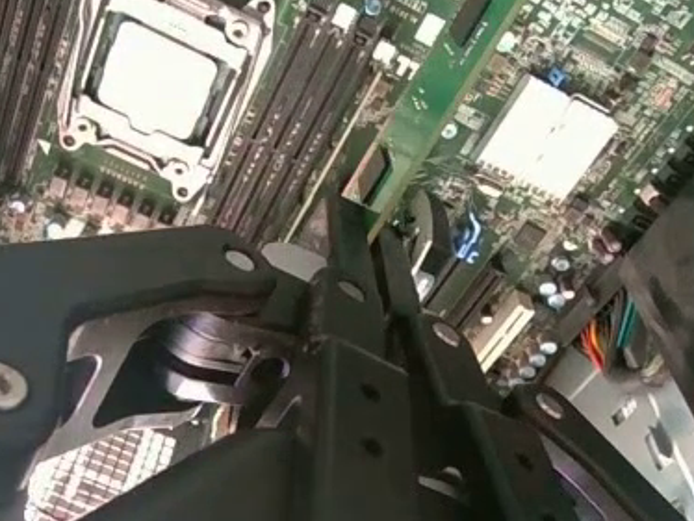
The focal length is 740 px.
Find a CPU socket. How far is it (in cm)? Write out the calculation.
Pixel: (167, 60)
Opposite edges: (80, 29), (247, 106)
Size in pixels = √((247 − 80)² + (106 − 29)²) = 184 px
True size ≈ 7.6 cm
Distance from the camera = focal length × true size / size in pixels = 740 × 7.6 / 184 = 30.6 cm
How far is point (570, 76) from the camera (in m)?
0.302
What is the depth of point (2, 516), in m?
0.074
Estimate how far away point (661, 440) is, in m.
0.291
